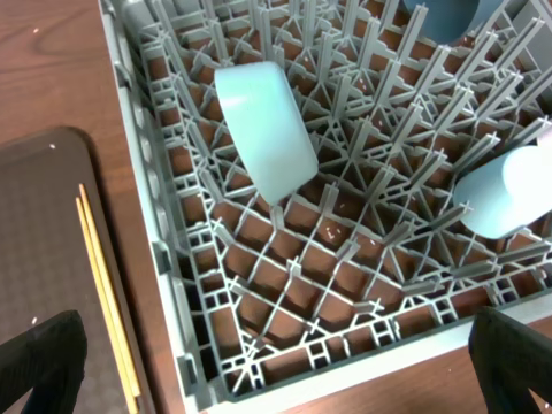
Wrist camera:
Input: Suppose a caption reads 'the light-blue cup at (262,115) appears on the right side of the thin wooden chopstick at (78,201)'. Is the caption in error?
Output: No
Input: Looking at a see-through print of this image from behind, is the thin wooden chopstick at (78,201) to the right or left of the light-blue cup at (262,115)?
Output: Right
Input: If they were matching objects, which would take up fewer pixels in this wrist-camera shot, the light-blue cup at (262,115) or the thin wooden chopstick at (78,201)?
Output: The thin wooden chopstick
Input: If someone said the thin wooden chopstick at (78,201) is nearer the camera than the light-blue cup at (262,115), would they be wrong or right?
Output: Wrong
